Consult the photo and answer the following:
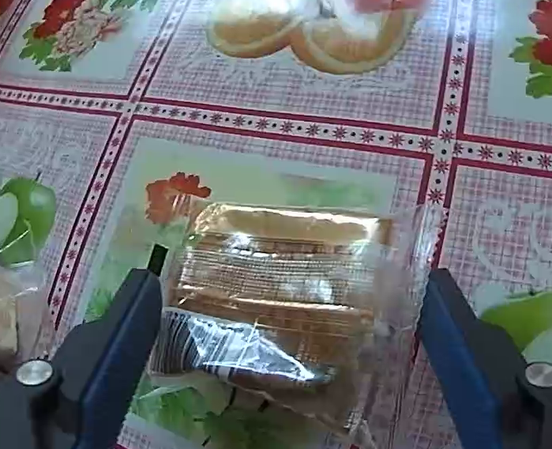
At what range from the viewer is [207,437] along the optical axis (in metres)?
0.136

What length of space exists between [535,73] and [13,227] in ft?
0.691

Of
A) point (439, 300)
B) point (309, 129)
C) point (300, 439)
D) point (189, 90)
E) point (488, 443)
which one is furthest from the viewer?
point (189, 90)

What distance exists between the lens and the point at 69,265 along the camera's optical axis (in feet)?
0.569

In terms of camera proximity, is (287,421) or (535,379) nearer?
(535,379)

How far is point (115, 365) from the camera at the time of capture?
88mm

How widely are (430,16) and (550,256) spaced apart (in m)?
0.092

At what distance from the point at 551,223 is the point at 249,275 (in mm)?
85

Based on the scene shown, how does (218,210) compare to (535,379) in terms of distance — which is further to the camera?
(218,210)

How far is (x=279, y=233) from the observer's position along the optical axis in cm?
12.8

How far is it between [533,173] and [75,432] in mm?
131

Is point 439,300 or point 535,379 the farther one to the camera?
point 439,300

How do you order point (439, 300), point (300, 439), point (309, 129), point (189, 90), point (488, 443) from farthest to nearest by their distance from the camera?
point (189, 90) > point (309, 129) > point (300, 439) > point (439, 300) > point (488, 443)

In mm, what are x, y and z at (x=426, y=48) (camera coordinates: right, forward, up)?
(51, 151, 58)

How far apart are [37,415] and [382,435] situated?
88 millimetres

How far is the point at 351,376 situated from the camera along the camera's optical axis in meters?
0.112

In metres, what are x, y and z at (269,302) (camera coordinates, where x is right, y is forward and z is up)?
(-0.002, 0.119, -0.019)

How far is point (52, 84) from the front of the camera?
211mm

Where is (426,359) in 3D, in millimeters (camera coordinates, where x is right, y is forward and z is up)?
(40, 124, -37)

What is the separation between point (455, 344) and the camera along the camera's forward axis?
0.297ft

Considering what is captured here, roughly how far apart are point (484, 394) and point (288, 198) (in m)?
0.092

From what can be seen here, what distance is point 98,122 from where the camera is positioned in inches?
7.49

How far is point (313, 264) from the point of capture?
12.1 centimetres
